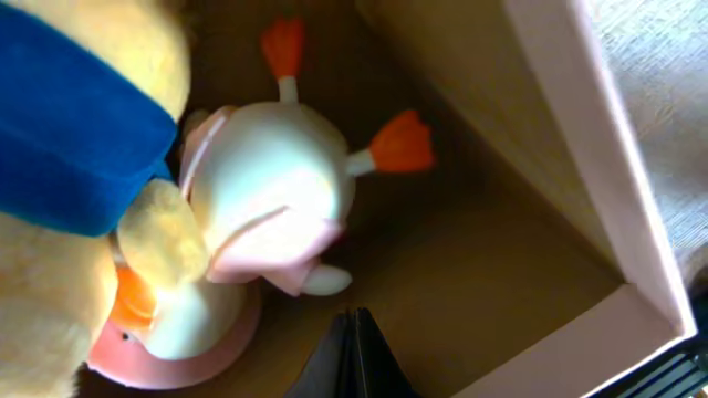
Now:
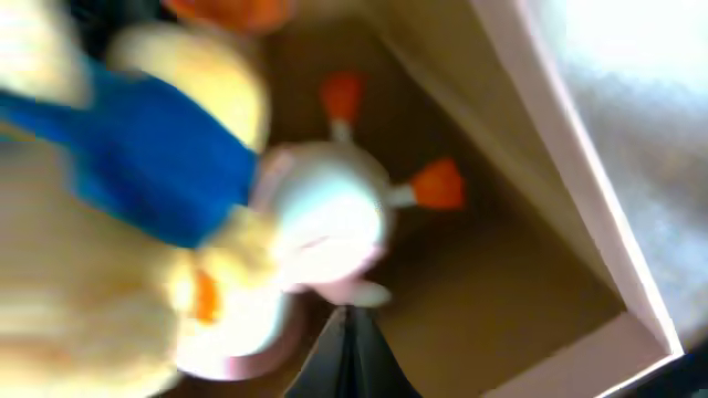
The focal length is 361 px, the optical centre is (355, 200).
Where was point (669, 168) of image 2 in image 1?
[651, 125]
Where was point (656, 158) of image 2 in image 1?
[638, 114]
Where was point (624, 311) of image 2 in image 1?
[623, 283]
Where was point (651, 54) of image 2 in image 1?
out of view
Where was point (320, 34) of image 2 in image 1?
out of view
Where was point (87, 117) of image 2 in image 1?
out of view
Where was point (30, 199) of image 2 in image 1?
out of view
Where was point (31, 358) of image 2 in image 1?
out of view
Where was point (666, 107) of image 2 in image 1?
[650, 56]
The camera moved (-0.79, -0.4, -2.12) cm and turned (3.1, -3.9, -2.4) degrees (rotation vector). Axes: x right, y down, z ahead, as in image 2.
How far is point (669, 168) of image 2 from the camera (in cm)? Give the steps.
Match in image 1: (651, 125)
Lens distortion: small
Without the rotation = (651, 125) rotated by (-3.1, 3.9, 2.4) degrees = (694, 155)
Shift in x = 694 − 669 = 25 px
Pixels from centre = 694 − 355 = 339 px
Depth = (focal length × move right − pixels from centre × move ahead) ÷ shift = (361 × (-0.79) − 339 × (-2.12)) ÷ 25 = (-285.19 − (-718.68)) ÷ 25 = 433.49 ÷ 25 = 17.3 cm
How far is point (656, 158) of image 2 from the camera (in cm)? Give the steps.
Match in image 1: (638, 114)
Lens distortion: small
Without the rotation = (638, 114) rotated by (-3.1, 3.9, 2.4) degrees = (680, 143)
Shift in x = 680 − 656 = 24 px
Pixels from centre = 680 − 355 = 325 px
Depth = (focal length × move right − pixels from centre × move ahead) ÷ shift = (361 × (-0.79) − 325 × (-2.12)) ÷ 24 = (-285.19 − (-689)) ÷ 24 = 403.81 ÷ 24 = 16.8 cm
